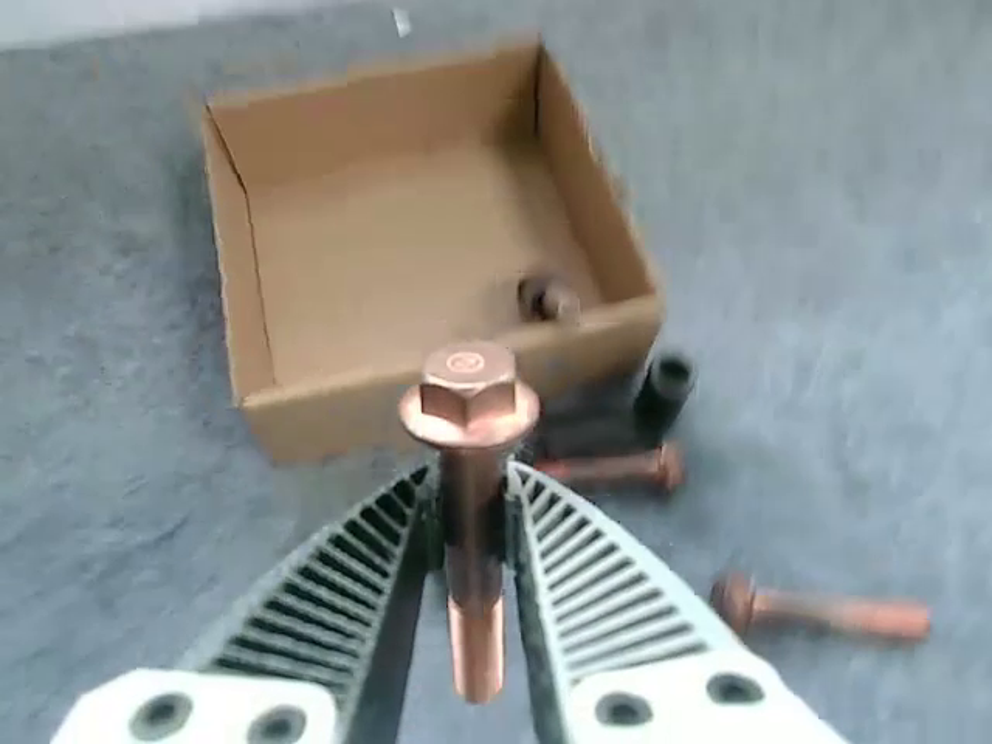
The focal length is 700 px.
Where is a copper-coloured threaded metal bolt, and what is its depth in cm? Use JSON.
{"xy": [659, 465], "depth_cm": 25.8}
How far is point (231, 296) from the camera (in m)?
0.26
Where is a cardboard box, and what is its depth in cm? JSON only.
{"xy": [388, 200], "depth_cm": 33.6}
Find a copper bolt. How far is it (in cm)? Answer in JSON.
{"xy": [470, 409], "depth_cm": 10.5}
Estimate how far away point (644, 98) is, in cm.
36.6
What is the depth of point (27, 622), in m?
0.25
